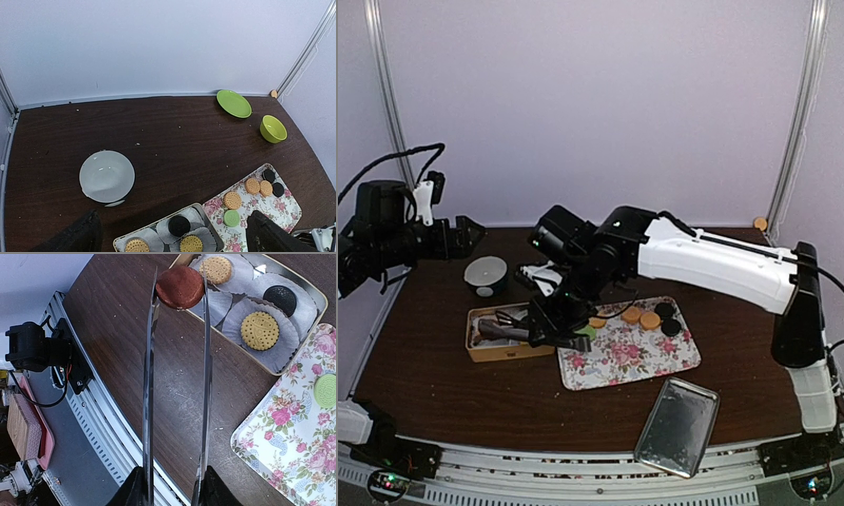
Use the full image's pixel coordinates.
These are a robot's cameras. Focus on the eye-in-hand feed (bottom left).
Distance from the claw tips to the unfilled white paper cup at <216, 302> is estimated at 213 mm.
